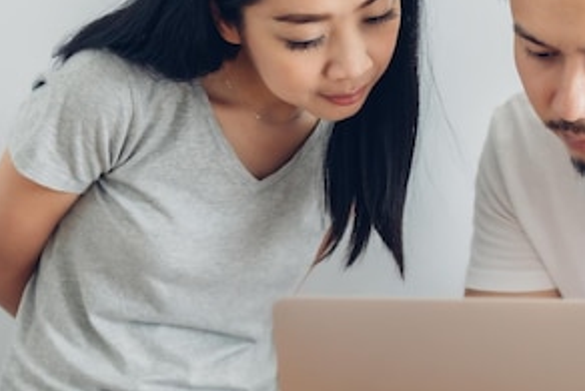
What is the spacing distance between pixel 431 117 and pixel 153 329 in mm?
606

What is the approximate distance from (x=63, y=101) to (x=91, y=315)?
277 mm

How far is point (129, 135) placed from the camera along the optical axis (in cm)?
153

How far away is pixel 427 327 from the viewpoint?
0.80 meters

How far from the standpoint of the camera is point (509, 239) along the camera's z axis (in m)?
1.62

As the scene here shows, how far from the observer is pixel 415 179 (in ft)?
6.23

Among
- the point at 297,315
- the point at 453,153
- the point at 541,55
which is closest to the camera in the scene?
the point at 297,315

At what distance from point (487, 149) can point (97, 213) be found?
0.54 metres

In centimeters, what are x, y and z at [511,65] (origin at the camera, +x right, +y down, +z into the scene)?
(35, -21, 190)

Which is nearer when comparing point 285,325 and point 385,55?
point 285,325

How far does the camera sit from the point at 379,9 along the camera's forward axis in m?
1.47

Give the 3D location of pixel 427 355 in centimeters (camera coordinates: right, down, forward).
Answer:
(9, 11, 81)

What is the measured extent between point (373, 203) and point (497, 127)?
205 millimetres

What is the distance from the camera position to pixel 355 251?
168 cm

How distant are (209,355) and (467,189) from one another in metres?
0.55

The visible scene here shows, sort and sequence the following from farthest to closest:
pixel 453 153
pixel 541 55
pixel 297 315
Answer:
pixel 453 153 > pixel 541 55 > pixel 297 315

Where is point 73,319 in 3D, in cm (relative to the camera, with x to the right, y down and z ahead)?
(-29, 16, 158)

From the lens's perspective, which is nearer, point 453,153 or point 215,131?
point 215,131

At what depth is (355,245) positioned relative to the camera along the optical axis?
168 cm

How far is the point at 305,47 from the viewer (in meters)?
1.45

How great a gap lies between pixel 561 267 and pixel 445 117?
1.30ft

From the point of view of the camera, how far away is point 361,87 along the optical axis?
4.88 feet
